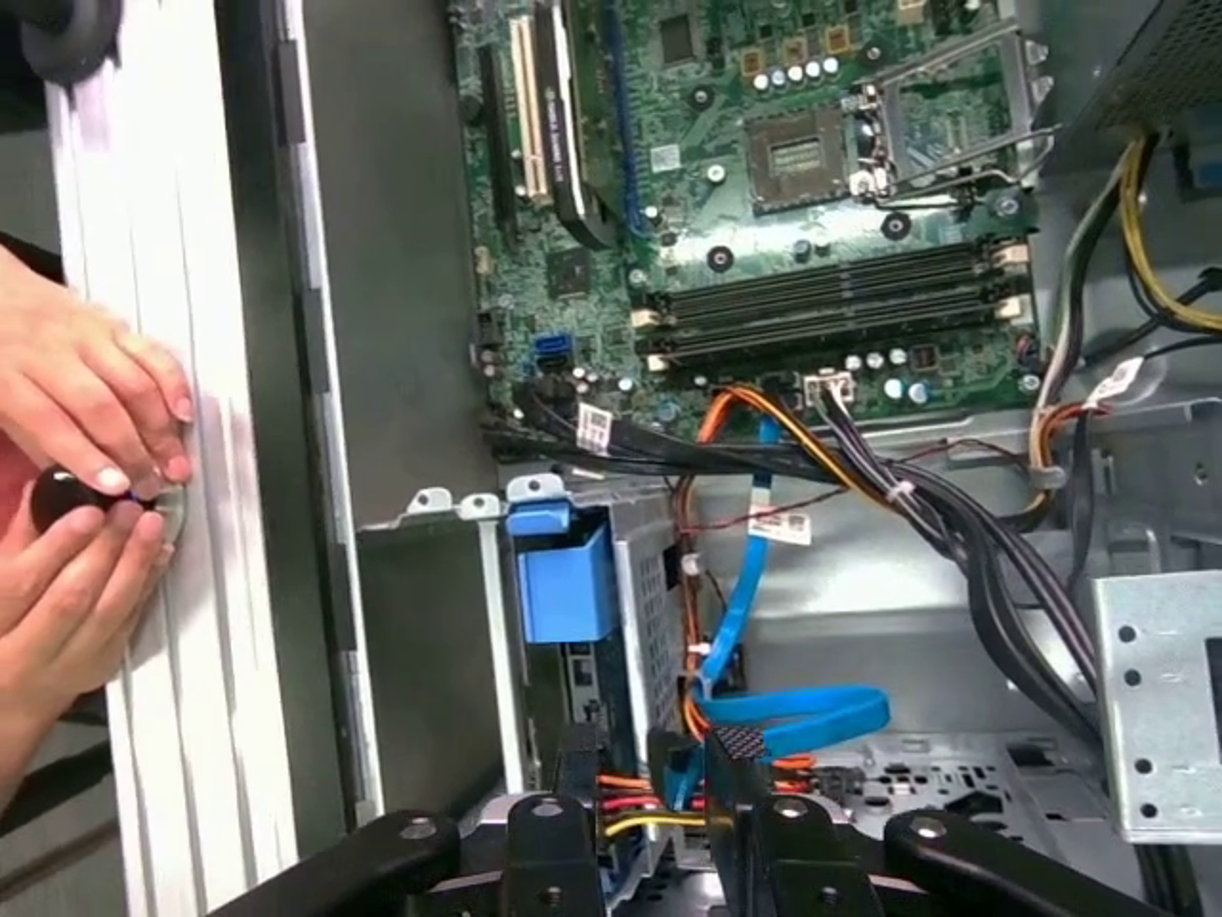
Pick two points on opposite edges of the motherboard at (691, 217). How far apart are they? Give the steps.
Physical size ~ 25.4 cm
Edges: (472, 217), (1035, 217)
Size in the image = 1035 - 472 = 563 px
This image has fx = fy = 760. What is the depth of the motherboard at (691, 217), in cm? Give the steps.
Distance = focal length * physical size / size in the image = 760 * 25.4 / 563 = 34.3 cm
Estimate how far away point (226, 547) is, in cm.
44.6
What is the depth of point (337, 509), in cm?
22.4
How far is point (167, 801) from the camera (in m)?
0.459
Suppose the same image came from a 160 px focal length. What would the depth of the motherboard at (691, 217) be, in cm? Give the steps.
Distance = focal length * physical size / size in the image = 160 * 25.4 / 563 = 7.2 cm
